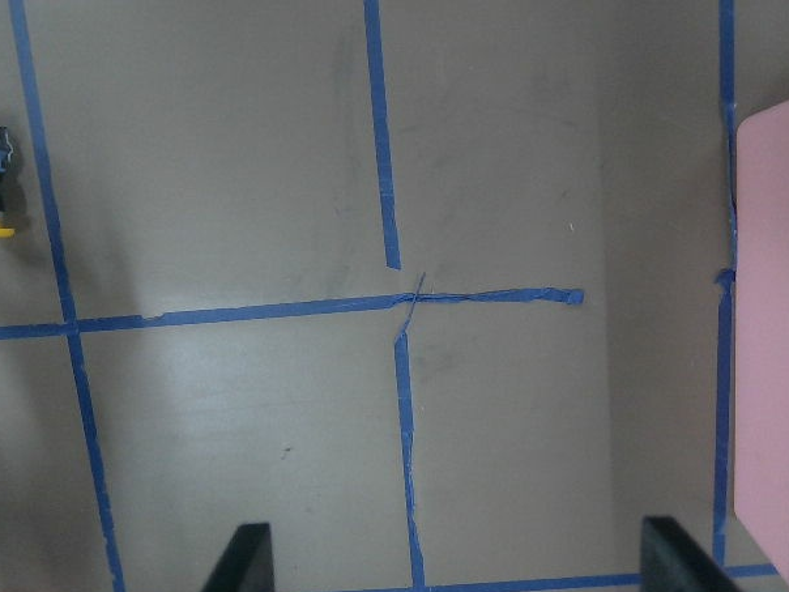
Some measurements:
Input: Work out where to send the fingers, relative to themselves, to reach the pink bin @ (780, 140).
Output: Right by 0.209 metres; up by 0.143 metres; forward by 0.210 metres
